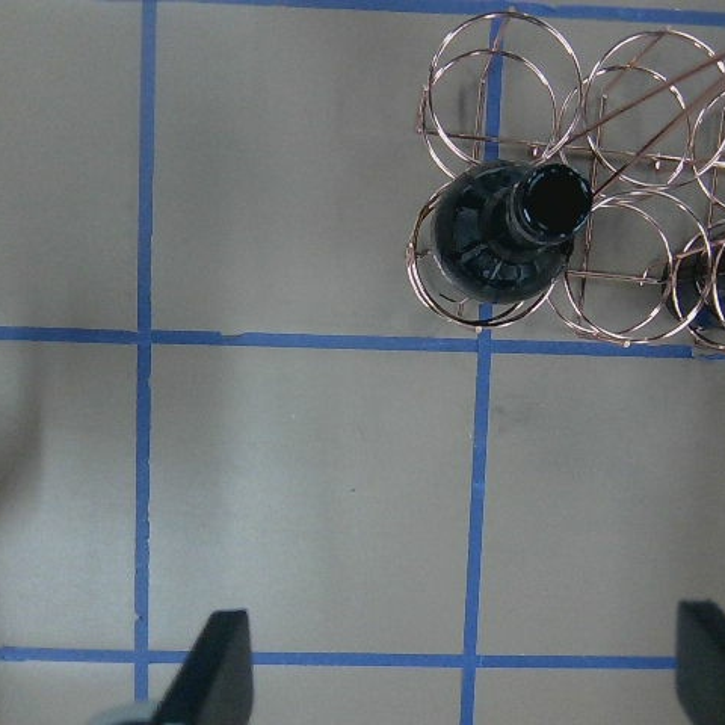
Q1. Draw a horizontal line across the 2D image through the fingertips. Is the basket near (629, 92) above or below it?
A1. above

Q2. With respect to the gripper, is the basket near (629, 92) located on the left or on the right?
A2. right

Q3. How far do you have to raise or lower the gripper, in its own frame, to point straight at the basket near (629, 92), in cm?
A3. 21.9 up

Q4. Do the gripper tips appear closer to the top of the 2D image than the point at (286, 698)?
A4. yes

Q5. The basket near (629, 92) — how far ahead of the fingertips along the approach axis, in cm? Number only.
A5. 36.0

